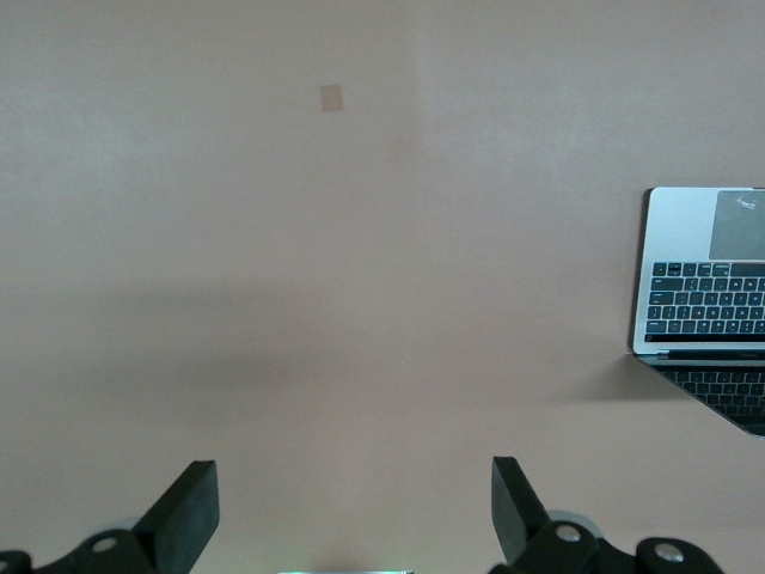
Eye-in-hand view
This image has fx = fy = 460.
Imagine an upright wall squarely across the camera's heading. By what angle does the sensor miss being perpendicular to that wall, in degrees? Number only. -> 10
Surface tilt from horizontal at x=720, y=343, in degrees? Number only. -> 0
